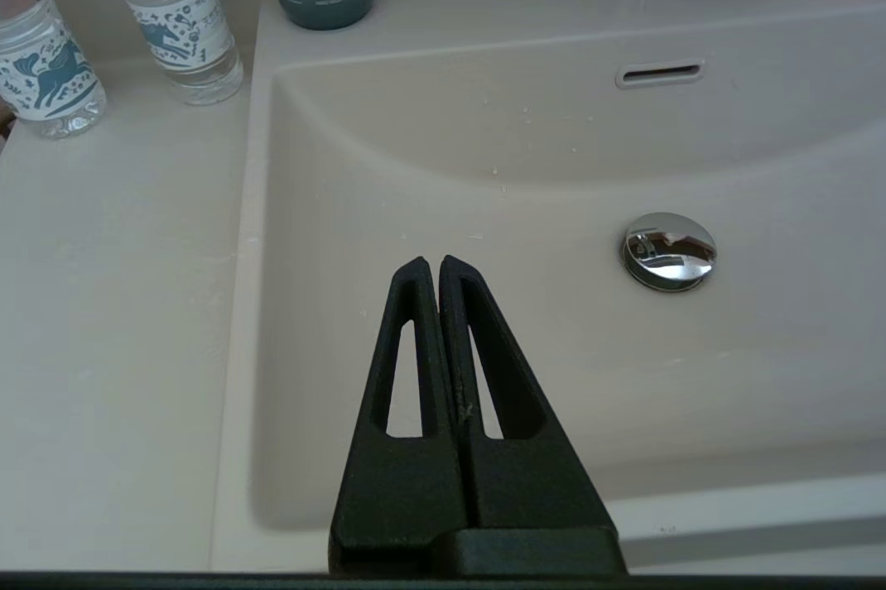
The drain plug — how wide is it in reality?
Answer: To grasp the drain plug, the gripper must open about 2.6 in.
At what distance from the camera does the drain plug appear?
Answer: From the lens, the drain plug is about 16.3 in away.
